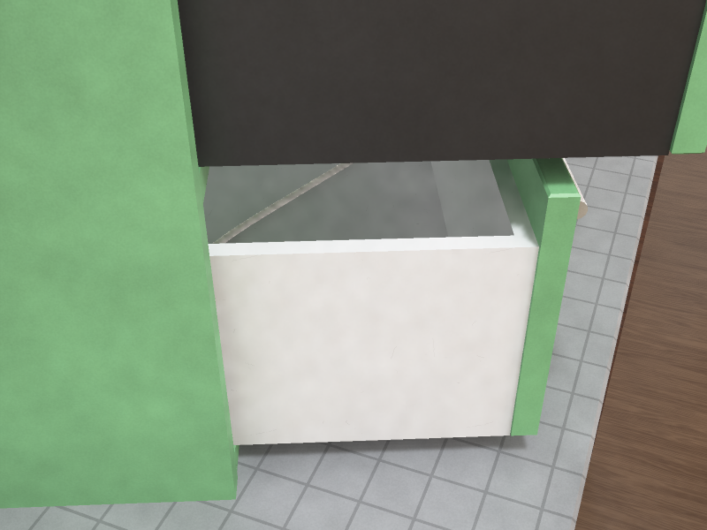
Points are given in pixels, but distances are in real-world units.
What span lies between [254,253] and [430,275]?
6.9cm

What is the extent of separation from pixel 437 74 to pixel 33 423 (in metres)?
0.211

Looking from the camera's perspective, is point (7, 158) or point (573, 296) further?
point (573, 296)

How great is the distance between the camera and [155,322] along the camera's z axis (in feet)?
1.050

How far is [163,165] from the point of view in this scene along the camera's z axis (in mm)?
280

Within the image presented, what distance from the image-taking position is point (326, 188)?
56.2 centimetres

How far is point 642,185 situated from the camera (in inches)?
23.36

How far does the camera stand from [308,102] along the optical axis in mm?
292

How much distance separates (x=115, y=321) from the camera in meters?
0.319

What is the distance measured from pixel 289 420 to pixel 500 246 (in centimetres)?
12.5

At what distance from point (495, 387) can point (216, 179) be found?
0.884ft

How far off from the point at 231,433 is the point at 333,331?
0.220ft

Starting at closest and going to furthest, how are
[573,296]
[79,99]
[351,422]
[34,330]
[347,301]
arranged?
1. [79,99]
2. [34,330]
3. [347,301]
4. [351,422]
5. [573,296]

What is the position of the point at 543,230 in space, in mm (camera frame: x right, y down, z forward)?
(71, -13, 326)

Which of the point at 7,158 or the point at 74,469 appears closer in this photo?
the point at 7,158

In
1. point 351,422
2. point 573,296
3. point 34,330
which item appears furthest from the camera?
point 573,296

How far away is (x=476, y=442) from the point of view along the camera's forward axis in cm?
40.9

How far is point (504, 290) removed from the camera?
34.5cm

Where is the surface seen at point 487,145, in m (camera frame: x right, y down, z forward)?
(0.047, -0.042, 0.305)

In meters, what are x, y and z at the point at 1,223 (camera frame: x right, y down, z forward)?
(-0.118, -0.014, 0.291)

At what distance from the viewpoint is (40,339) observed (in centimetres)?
32.2

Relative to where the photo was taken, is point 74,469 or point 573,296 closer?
point 74,469

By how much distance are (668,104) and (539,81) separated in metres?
0.047
